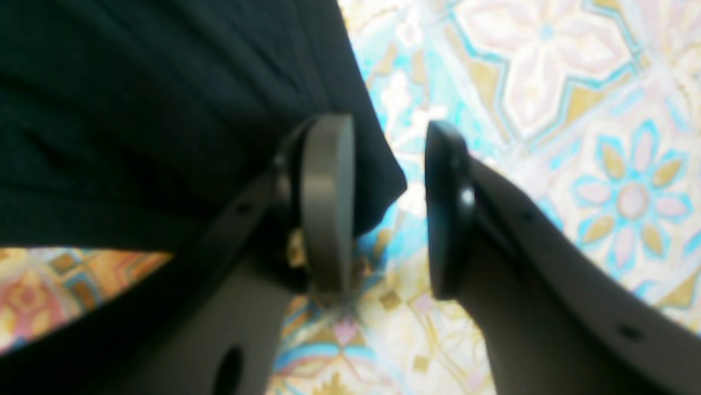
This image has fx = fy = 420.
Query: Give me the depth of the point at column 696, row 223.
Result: Looks like 7.7 inches.
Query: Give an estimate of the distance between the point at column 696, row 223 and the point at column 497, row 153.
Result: 4.3 inches
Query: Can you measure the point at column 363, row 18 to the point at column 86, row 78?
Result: Somewhere around 4.3 inches.
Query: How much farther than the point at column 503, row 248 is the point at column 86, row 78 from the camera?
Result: 3.5 inches, approximately.
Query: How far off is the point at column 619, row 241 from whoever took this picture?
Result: Maybe 7.6 inches.
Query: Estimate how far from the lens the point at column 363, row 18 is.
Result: 6.7 inches, roughly.
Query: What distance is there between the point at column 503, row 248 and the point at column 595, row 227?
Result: They're about 5.7 inches apart.
